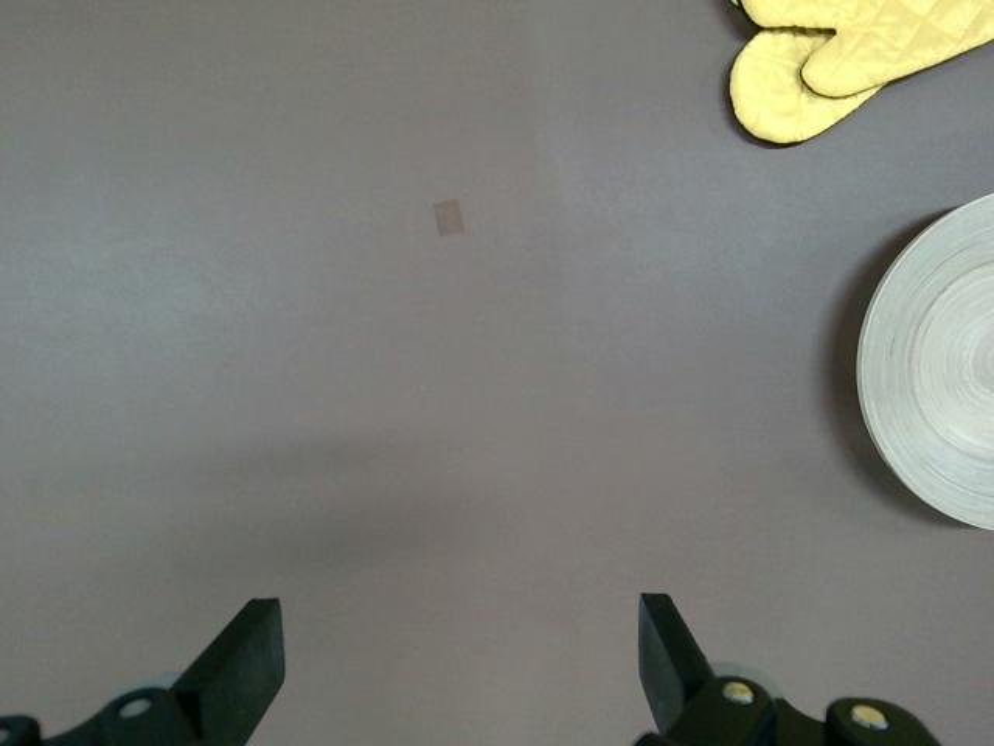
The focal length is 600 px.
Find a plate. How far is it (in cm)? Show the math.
Position in the image: (926, 338)
Endpoints: (925, 232), (925, 501)
Span in the image = 501 - 232 = 269 px
True span ≈ 23.3 cm
Distance from the camera = focal length · true span / span in the image = 600 · 23.3 / 269 = 52.0 cm
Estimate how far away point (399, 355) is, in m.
0.560
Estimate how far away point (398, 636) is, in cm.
58.7
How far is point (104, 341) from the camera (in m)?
0.568
